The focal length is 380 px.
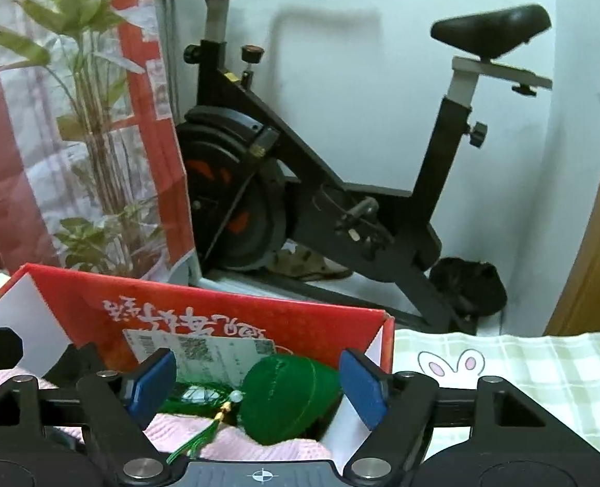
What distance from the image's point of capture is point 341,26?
968 millimetres

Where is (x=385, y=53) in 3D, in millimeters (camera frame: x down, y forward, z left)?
(-524, 959, -245)

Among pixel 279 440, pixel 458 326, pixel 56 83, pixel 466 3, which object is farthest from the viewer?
pixel 458 326

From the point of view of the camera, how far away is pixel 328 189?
741mm

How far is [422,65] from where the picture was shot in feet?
3.061

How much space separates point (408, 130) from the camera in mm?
1041

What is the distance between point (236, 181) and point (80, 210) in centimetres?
42.1

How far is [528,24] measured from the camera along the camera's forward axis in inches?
19.07

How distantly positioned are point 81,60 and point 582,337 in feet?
3.052

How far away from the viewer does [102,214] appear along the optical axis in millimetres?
764

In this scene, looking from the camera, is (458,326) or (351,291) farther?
(351,291)

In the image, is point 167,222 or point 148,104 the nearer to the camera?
point 148,104

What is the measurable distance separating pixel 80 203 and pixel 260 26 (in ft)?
2.534

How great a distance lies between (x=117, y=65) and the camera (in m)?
0.695

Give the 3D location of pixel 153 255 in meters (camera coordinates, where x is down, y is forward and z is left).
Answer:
(0.029, 0.918, 0.365)

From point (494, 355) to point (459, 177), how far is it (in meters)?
0.792

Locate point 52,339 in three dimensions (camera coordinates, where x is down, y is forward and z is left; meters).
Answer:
(0.088, 0.299, 0.229)

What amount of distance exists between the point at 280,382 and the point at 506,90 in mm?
983

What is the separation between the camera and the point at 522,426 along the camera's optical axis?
0.067m

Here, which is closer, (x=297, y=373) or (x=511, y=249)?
(x=297, y=373)

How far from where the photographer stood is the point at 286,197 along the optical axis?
1.029 metres

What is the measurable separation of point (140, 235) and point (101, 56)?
0.433m

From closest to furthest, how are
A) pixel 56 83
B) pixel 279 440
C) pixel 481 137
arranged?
pixel 279 440, pixel 56 83, pixel 481 137
